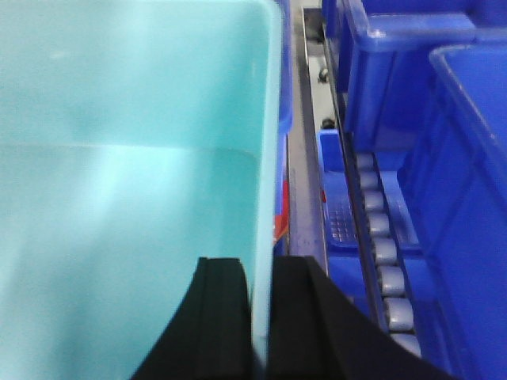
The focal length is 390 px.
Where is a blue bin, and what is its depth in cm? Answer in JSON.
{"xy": [453, 174], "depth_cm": 35.5}
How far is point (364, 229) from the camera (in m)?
0.47
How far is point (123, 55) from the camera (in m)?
0.21
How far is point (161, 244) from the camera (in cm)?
21.2
